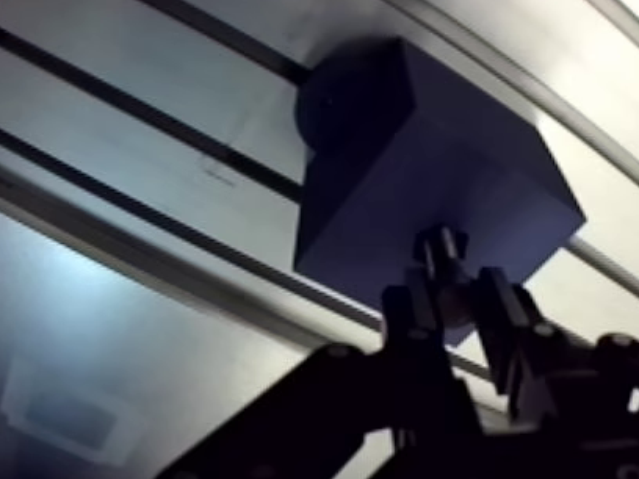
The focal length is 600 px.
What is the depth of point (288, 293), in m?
0.313
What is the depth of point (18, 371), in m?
0.341
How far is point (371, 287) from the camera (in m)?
0.211
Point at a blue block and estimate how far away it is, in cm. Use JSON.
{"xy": [429, 158], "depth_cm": 18.2}
